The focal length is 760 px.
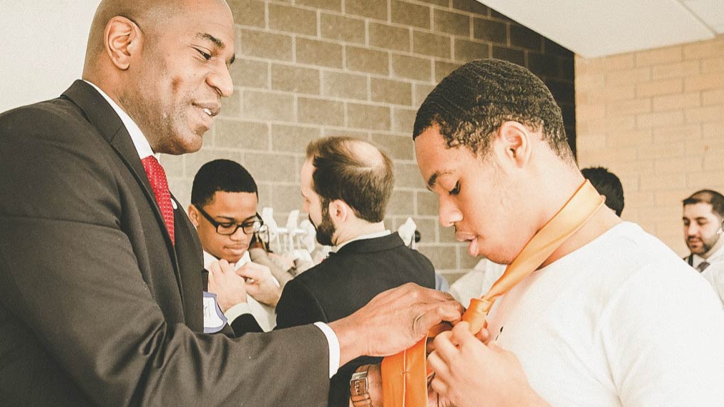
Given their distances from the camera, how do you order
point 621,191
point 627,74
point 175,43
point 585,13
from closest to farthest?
1. point 175,43
2. point 621,191
3. point 585,13
4. point 627,74

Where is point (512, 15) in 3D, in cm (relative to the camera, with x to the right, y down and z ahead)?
(108, -135, 549)

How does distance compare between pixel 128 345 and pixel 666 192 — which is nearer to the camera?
pixel 128 345

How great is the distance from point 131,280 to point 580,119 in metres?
6.16

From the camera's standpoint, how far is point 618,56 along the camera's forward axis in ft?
21.8

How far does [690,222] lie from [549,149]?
4.41 metres

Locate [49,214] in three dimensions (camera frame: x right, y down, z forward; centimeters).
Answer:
(-48, 2, 115)

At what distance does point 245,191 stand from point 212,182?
154 mm

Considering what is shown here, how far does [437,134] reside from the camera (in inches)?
55.2

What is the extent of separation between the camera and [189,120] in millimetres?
1540

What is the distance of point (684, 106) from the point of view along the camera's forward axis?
6339mm

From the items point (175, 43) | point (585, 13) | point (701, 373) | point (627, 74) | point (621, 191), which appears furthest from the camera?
point (627, 74)

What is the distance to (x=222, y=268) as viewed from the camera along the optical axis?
2845 millimetres

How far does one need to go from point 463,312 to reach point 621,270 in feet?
1.03

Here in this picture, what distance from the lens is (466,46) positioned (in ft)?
23.7

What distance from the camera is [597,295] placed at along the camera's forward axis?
1201mm

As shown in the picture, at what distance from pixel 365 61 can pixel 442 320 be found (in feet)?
17.1

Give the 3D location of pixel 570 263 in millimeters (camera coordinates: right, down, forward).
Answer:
(353, 102, 1281)

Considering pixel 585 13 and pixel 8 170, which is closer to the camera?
pixel 8 170

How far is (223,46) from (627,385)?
991 mm

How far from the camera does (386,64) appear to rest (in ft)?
21.5

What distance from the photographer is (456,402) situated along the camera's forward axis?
4.09ft
